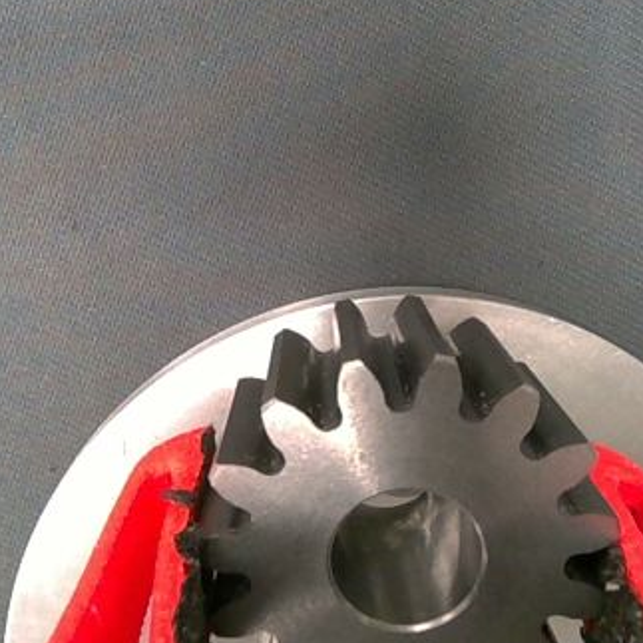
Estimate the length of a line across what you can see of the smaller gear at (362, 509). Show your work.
Physical span ≈ 3.8 cm
Endpoints: (213, 464), (579, 575)
Span in pixels = √((579 − 213)² + (575 − 464)²) = 382 px
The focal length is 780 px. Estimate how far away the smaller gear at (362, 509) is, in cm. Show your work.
Distance from the camera = focal length × physical span ÷ span in pixels = 780 × 3.8 ÷ 382 = 7.8 cm
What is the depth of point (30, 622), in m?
0.136
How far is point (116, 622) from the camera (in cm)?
7.1
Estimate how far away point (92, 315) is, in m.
0.133
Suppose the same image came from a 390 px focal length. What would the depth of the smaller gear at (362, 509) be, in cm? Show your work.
Distance from the camera = focal length × physical span ÷ span in pixels = 390 × 3.8 ÷ 382 = 3.9 cm
